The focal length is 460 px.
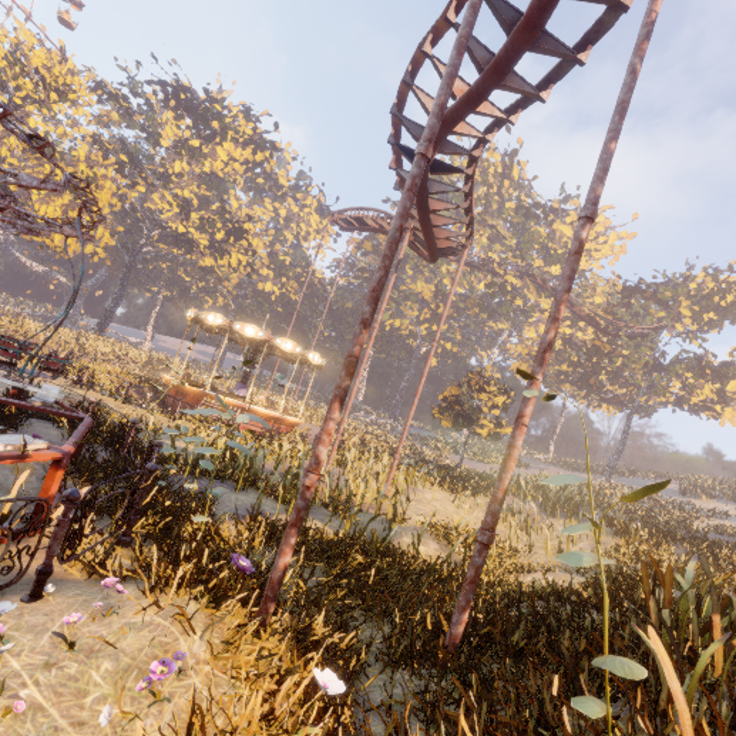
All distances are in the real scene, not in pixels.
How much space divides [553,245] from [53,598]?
60153 millimetres

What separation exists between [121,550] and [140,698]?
3.35 metres

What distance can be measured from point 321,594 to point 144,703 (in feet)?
10.3

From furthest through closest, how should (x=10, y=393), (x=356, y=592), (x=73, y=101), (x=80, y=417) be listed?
(x=73, y=101)
(x=10, y=393)
(x=80, y=417)
(x=356, y=592)

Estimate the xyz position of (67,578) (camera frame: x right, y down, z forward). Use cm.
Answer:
(-332, 236, 504)

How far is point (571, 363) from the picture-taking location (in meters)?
43.0

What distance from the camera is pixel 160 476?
943 centimetres

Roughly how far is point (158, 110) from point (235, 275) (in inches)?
694

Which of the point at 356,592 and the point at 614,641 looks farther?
the point at 356,592

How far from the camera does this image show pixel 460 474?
24064 mm

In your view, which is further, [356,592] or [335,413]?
[356,592]

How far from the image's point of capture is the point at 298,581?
21.1 feet

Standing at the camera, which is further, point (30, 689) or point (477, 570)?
point (477, 570)

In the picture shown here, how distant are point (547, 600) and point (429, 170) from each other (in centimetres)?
969

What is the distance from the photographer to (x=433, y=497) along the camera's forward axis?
51.3 ft

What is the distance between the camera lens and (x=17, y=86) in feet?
104

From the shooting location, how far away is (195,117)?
47.6 m

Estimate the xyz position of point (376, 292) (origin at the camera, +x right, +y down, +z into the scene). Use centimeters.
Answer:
(11, -83, 524)

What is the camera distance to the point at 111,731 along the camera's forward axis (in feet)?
10.1

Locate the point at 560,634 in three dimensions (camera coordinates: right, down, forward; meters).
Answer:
(2.32, 3.22, 5.17)

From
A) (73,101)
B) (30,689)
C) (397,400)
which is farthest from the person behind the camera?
(397,400)

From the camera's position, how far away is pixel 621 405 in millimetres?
45205

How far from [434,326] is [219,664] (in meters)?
59.2
